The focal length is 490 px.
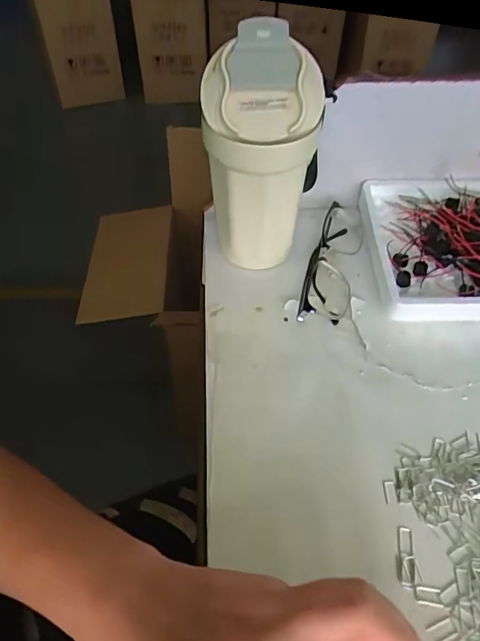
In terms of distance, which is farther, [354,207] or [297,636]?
[354,207]

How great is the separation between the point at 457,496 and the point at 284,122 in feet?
0.920

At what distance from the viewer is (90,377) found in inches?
60.39

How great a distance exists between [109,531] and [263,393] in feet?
0.482

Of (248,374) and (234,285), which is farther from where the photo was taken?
(234,285)

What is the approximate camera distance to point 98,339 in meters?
1.449

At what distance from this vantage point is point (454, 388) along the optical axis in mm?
372

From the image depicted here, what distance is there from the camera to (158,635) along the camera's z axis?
218 mm

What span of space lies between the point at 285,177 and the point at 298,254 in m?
0.109

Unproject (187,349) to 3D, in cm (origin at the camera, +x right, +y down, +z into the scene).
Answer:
(-15.6, 8.5, 144.2)

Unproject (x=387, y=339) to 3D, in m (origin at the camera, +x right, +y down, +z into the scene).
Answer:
(0.120, 0.016, 0.396)

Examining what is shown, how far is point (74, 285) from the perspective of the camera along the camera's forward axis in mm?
1357

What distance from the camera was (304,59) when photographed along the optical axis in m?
0.349

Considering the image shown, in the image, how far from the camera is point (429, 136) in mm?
456

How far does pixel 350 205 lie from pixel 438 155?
3.62 inches

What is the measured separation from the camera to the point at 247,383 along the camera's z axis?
1.242 ft

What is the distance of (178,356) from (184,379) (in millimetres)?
100

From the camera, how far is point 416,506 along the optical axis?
316 mm

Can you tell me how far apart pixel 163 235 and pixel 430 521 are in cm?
80.5

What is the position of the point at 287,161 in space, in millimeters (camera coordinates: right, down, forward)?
(34, -116, 357)

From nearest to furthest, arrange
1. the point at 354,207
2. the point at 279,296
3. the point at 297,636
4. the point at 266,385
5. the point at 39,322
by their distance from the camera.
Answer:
the point at 297,636 → the point at 266,385 → the point at 279,296 → the point at 354,207 → the point at 39,322

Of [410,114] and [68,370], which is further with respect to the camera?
[68,370]

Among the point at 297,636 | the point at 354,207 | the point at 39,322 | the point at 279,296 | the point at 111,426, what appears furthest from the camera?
the point at 111,426
